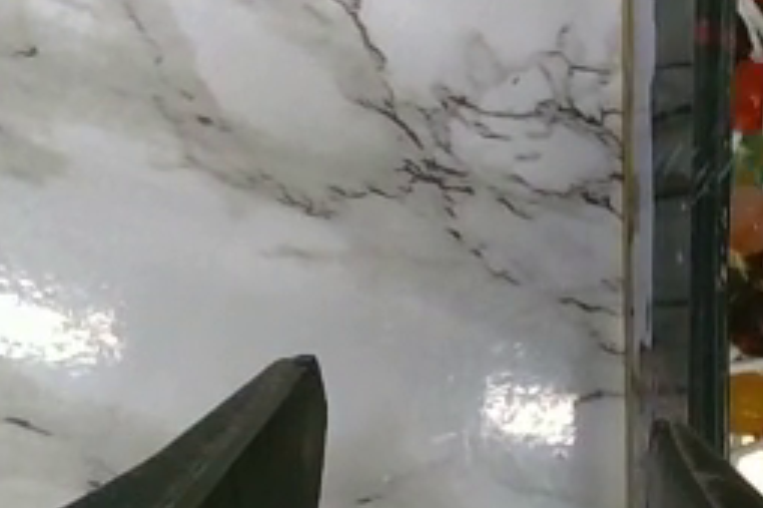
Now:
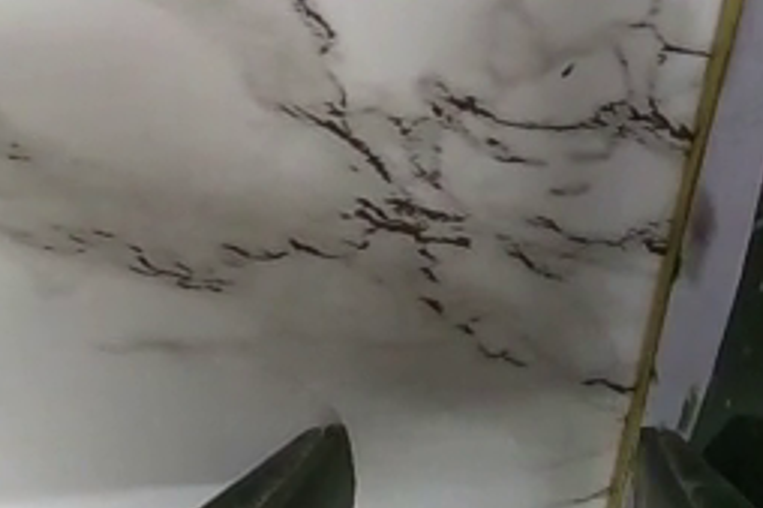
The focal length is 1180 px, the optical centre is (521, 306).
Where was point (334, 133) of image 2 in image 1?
[388, 117]
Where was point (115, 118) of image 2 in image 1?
[273, 107]
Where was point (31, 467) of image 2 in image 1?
[220, 339]
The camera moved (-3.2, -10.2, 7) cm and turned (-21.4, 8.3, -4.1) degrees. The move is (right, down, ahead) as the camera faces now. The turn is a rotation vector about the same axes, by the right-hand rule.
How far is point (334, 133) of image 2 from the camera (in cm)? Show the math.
Same point in image 1: (388, 117)
Lens distortion: small
Without the rotation = (388, 117) rotated by (21.4, -8.3, 4.1) degrees = (209, -422)
Disparity in y = -422 - 133 = -555 px
Pixels from centre = -422 - 306 = -728 px
Depth = (focal length * move down - pixels from centre * move ahead) / disparity = (1180 * (-10.2) - (-728) * 7) / (-555) = (-12036 - (-5096)) / (-555) = -6940 / (-555) = 12.5 cm
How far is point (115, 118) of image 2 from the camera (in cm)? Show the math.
Same point in image 1: (273, 107)
Lens distortion: small
Without the rotation = (273, 107) rotated by (21.4, -8.3, 4.1) degrees = (67, -455)
Disparity in y = -455 - 118 = -573 px
Pixels from centre = -455 - 306 = -761 px
Depth = (focal length * move down - pixels from centre * move ahead) / disparity = (1180 * (-10.2) - (-761) * 7) / (-573) = (-12036 - (-5327)) / (-573) = -6709 / (-573) = 11.7 cm
